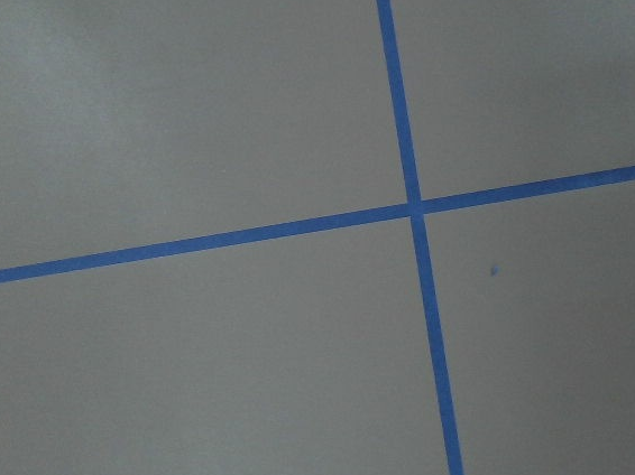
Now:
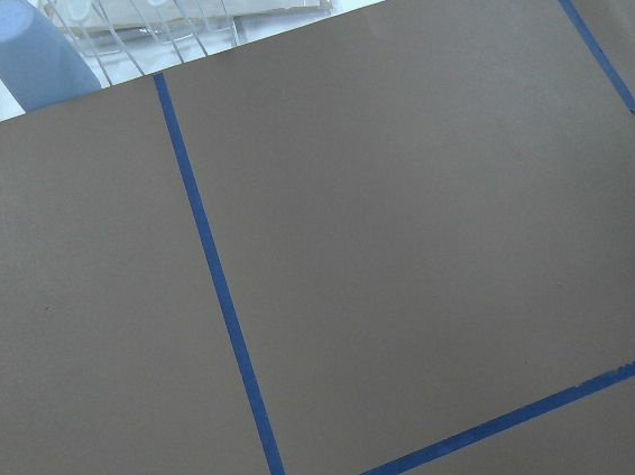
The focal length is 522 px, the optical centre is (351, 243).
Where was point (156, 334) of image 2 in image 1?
[267, 17]
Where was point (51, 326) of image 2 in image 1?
out of view
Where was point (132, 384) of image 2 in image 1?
[238, 64]
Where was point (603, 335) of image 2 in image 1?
out of view
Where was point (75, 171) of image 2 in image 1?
out of view
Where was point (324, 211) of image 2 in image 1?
out of view
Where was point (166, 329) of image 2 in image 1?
[278, 15]
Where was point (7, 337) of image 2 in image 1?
out of view
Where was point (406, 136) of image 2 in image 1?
out of view
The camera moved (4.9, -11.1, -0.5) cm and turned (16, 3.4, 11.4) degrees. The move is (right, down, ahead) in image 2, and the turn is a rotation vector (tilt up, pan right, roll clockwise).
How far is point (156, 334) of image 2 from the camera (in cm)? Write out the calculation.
Same point in image 1: (267, 17)
Lens distortion: small
Without the rotation = (267, 17) rotated by (-16, -3.4, -11.4) degrees = (215, 195)
Disparity in y = 195 - 334 = -139 px
Pixels from centre = 195 - 243 = -48 px
Depth = (focal length × move down - pixels from centre × move ahead) / disparity = (522 × (-11.1) - (-48) × (-0.5)) / (-139) = (-5794.2 - 24) / (-139) = -5818.2 / (-139) = 41.9 cm
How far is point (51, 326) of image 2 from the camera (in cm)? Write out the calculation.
Same point in image 1: out of view, so can't triangulate
Depth by eye ≈ 42.1 cm
